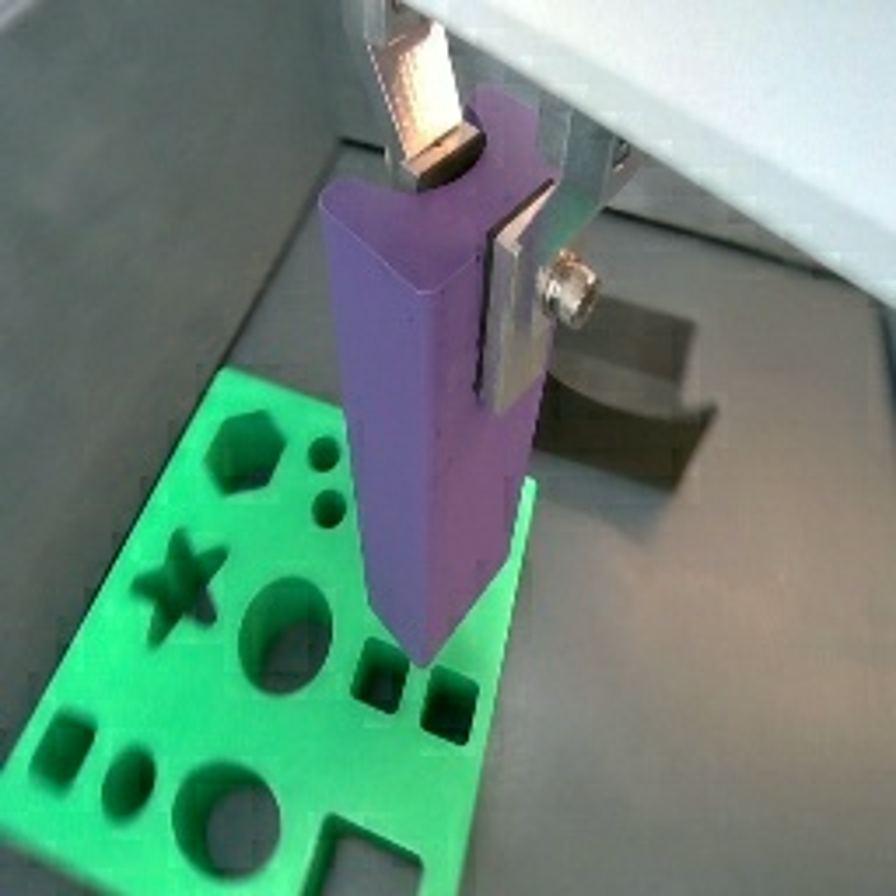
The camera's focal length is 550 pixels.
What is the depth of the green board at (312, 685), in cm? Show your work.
Real size ≈ 22.7 cm
Endpoints: (95, 601), (483, 752)
Size in the image = √((483 - 95)² + (752 - 601)²) = 416 px
Distance = focal length × real size / size in the image = 550 × 22.7 / 416 = 30.0 cm
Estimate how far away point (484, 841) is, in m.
0.306
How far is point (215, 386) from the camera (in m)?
0.382
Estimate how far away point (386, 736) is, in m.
0.282
